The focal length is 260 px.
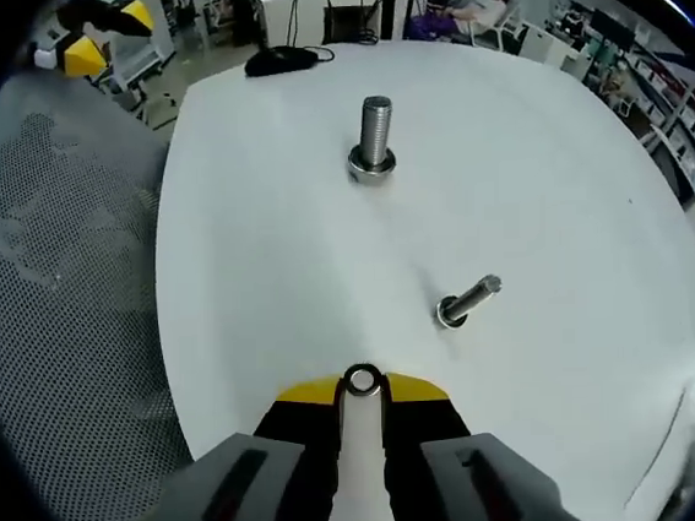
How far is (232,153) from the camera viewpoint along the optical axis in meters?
0.219

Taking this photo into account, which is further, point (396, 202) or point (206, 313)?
point (396, 202)

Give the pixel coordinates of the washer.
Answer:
(363, 381)

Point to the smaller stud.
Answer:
(470, 300)

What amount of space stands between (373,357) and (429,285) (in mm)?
58

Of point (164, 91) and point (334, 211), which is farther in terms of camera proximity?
point (164, 91)

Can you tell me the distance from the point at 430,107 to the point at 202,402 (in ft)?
1.148

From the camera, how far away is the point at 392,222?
0.181m

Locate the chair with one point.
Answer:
(53,313)

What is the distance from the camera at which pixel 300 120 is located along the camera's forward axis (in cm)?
23.7

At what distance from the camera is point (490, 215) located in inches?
7.26

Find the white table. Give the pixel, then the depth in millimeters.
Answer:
(555,190), 201 millimeters

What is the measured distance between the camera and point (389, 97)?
258mm

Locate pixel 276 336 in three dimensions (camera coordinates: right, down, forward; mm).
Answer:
(-43, 46, 148)

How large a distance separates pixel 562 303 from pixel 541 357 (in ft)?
0.166

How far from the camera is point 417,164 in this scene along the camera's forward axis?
206 millimetres

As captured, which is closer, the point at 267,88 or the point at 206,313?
the point at 206,313

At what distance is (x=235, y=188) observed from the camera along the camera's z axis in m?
0.199

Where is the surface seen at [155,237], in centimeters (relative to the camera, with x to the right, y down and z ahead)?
(-18.8, -2.3, 20.0)

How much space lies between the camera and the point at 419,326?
5.89 inches

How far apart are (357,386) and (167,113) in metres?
2.787
